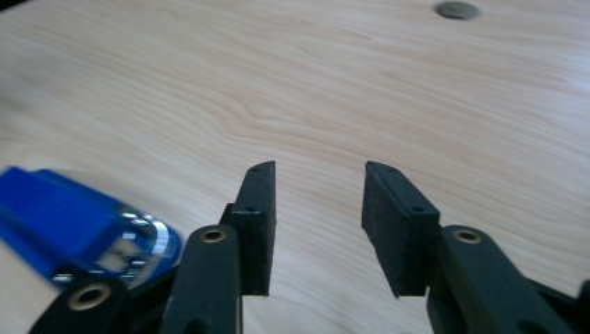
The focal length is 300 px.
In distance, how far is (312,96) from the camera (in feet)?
0.860

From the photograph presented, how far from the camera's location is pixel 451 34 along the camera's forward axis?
31.1 centimetres

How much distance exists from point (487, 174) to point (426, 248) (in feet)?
0.512

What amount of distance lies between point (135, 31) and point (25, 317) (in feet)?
1.056

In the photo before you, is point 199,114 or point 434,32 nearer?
point 199,114

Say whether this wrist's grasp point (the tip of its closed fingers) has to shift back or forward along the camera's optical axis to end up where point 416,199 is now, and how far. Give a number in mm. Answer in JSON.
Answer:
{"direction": "back", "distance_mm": 33}

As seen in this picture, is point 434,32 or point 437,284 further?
point 434,32

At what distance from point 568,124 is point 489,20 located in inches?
6.41

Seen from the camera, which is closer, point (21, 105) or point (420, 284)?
point (420, 284)

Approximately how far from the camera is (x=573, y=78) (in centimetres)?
25.2

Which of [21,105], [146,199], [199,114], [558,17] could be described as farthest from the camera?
[558,17]

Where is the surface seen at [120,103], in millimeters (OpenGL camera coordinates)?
(-159, 58, -275)

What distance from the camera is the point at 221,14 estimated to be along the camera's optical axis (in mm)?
377

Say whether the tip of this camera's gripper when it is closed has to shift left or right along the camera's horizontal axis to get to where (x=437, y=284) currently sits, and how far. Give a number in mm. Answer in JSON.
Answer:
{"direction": "right", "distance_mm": 24}

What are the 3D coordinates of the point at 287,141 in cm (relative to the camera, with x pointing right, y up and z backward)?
(-0.5, 1.9, -23.0)

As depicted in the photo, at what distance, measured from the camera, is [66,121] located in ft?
0.864

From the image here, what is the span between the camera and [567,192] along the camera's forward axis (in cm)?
18.5

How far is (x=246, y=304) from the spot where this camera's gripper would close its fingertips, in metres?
0.085

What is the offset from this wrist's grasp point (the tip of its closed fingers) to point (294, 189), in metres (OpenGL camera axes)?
(-0.009, -0.009, -0.089)

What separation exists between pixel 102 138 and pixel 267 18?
23.0 centimetres

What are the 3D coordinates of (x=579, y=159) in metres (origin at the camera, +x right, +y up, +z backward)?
(0.190, 0.005, -0.200)

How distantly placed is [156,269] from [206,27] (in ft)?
0.977

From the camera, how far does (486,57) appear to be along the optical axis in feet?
0.918

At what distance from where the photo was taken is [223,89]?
0.909 feet

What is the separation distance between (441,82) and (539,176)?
0.354 feet

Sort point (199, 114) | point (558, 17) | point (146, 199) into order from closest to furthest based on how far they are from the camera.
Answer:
point (146, 199) < point (199, 114) < point (558, 17)

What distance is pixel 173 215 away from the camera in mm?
195
